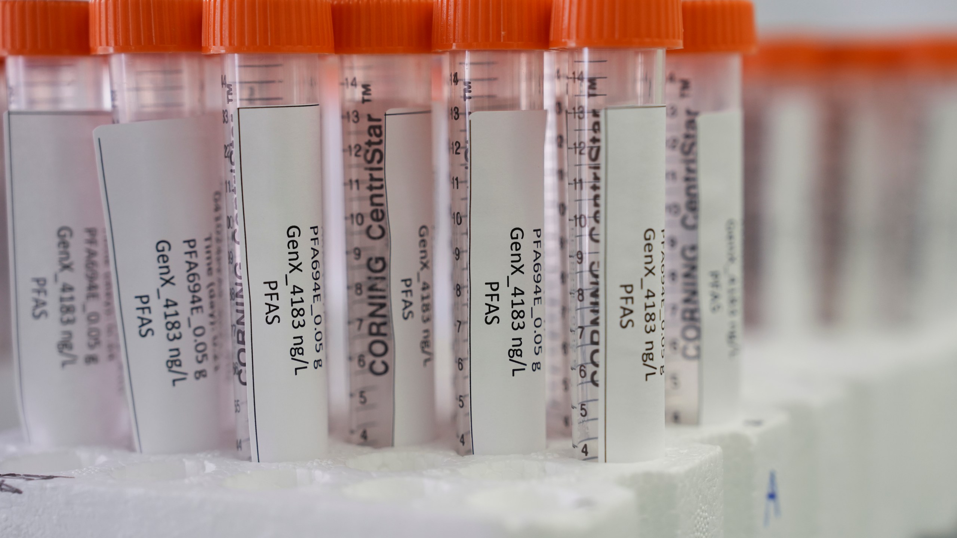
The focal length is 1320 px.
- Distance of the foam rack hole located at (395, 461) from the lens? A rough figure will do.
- 22 centimeters
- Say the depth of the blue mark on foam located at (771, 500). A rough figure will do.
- 23 centimeters
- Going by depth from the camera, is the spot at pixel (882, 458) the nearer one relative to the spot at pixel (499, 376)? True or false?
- false
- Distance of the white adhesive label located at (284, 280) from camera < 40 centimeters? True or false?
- true
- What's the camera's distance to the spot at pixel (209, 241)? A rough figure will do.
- 22 centimeters
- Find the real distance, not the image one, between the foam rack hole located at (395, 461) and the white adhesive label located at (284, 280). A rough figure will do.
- 4 centimeters
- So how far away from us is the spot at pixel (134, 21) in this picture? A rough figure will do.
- 21 centimeters
